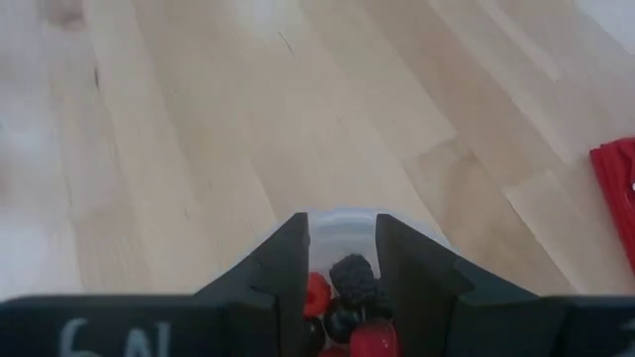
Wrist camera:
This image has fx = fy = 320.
In this photo, of the point at [521, 280] and the point at [8, 195], the more distant one is the point at [8, 195].
From where the picture was taken, the point at [420, 183] is about 218 millimeters away.
Along the camera's viewing axis, the point at [331, 297] is 177 millimeters out.
The depth of the point at [556, 75] is 234 millimeters.
The distance between the camera and the point at [301, 297] comes out to 84 millimeters.
The point at [459, 181] appears at a camera distance of 215 millimeters.
The estimated distance from the point at [420, 183] to the point at [459, 181] is 26 millimeters.
